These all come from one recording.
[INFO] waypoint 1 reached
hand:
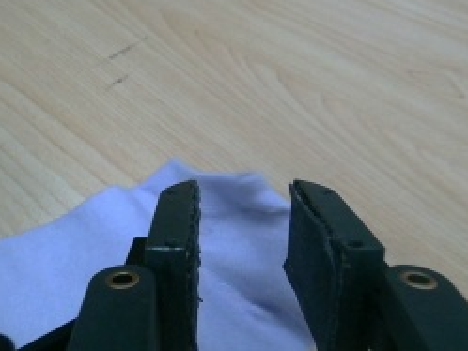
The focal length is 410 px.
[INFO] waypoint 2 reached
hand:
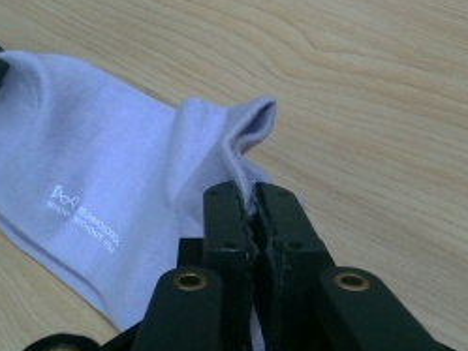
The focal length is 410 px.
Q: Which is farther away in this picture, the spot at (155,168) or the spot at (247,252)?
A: The spot at (155,168)
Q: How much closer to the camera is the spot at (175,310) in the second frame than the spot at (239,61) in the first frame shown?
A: 17.7 cm
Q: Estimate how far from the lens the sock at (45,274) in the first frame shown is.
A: Approx. 15.1 cm
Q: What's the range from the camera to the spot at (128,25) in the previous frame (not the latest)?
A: Approx. 26.0 cm
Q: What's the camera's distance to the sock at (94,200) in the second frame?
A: Approx. 17.0 cm
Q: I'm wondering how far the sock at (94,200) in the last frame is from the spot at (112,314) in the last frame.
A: Approx. 4.8 cm
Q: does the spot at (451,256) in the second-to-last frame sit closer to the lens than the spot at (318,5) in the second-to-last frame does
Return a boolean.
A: True
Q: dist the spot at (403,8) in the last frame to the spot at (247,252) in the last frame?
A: Approx. 21.8 cm
